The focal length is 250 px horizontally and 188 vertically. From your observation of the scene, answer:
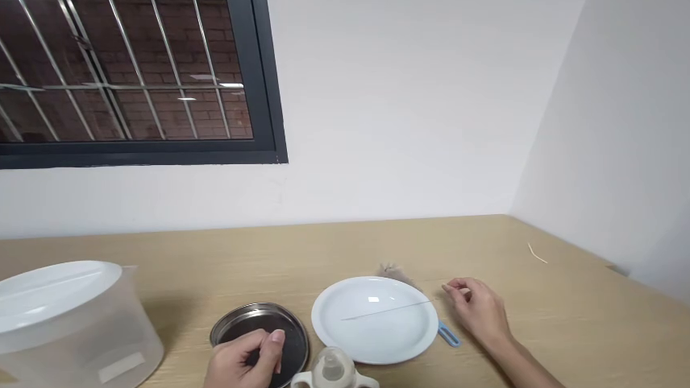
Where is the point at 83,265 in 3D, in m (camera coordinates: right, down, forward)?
(-0.315, 0.115, 0.293)

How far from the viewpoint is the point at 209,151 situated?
2.664 ft

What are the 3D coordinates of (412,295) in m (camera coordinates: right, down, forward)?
(0.117, 0.234, 0.412)

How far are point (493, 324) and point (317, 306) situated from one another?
0.269 meters

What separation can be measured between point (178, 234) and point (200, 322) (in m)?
0.322

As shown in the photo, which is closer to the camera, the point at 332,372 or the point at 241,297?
the point at 332,372

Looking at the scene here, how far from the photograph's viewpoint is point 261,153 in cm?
81.6

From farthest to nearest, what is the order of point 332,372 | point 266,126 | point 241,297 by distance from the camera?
point 266,126 → point 241,297 → point 332,372

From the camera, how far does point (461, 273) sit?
583mm

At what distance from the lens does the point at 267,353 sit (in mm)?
248

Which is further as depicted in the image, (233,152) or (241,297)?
(233,152)

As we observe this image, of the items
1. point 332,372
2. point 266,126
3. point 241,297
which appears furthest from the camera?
point 266,126

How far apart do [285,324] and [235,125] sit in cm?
140.3

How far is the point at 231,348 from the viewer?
9.74 inches

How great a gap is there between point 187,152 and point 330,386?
864 millimetres

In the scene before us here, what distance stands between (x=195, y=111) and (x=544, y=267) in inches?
73.90

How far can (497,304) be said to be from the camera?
36.3 centimetres

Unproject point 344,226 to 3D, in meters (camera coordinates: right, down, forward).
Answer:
(-0.002, 0.132, 0.748)

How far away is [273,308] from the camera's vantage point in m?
0.434

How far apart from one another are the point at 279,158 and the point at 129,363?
0.682 meters

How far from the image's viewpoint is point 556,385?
0.266 metres

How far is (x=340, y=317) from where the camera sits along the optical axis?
406mm
